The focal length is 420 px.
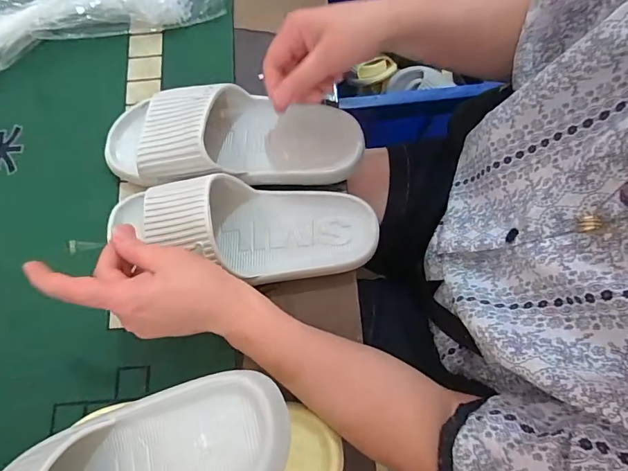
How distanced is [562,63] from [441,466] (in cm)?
29.5

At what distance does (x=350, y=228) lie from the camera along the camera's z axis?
16.04 inches

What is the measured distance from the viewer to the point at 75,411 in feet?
1.271

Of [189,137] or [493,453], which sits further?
[189,137]

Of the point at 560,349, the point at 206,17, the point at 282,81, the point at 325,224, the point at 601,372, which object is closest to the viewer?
the point at 601,372

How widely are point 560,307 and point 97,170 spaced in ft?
1.597

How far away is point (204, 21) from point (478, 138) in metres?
0.341

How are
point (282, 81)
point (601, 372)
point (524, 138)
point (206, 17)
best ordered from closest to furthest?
point (601, 372), point (524, 138), point (282, 81), point (206, 17)

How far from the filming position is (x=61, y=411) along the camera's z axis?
387 millimetres

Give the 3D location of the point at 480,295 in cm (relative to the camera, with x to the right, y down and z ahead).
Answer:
(13.9, 5.0, 34.9)

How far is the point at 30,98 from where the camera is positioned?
0.480 m

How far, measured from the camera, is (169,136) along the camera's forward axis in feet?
1.308

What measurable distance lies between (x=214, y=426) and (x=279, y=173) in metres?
0.235

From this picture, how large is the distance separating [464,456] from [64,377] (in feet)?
1.159

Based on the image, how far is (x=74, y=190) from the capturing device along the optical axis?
48.5cm

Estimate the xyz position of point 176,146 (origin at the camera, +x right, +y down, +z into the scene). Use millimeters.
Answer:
(-129, -84, 394)

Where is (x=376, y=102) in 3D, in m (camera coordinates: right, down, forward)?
(0.087, -0.186, 0.587)

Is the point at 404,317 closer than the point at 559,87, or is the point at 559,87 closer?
the point at 559,87

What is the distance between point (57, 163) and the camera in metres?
0.480

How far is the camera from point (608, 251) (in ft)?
0.837

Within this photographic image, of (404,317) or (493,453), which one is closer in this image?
(493,453)

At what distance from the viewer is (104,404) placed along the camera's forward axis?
15.17 inches

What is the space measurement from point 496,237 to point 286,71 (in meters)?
0.232
